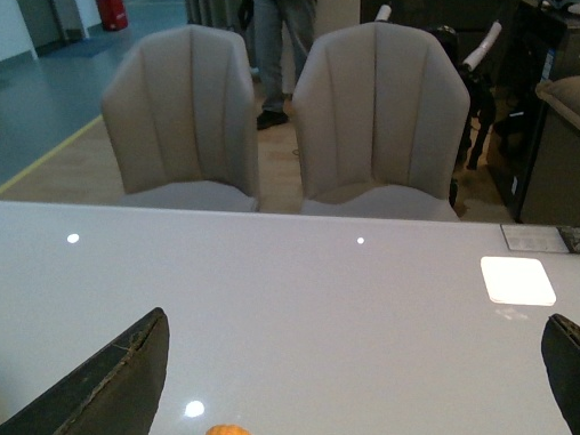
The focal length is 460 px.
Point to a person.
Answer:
(284, 15)

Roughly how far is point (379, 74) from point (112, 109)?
0.676 meters

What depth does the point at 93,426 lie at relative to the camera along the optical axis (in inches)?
2.88

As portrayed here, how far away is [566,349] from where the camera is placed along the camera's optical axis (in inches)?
3.45

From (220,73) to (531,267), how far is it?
0.849 meters

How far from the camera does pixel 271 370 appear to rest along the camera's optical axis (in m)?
0.522

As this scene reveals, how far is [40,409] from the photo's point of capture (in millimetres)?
71

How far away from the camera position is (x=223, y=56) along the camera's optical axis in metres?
1.144

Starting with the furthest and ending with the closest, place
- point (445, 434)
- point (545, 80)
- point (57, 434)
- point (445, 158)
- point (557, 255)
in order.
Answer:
point (545, 80), point (445, 158), point (557, 255), point (445, 434), point (57, 434)

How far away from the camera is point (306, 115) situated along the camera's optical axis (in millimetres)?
1096

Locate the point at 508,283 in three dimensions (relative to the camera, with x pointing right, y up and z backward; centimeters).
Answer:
(31.2, -9.4, -62.8)

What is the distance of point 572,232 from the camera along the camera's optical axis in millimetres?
711

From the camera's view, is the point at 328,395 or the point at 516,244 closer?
the point at 328,395

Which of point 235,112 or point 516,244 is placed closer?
point 516,244

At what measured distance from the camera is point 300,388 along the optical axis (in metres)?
0.498

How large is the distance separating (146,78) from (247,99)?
268 millimetres

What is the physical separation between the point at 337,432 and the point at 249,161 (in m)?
0.875

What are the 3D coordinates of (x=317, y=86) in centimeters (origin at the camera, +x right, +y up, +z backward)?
(6.8, 31.4, -109.1)
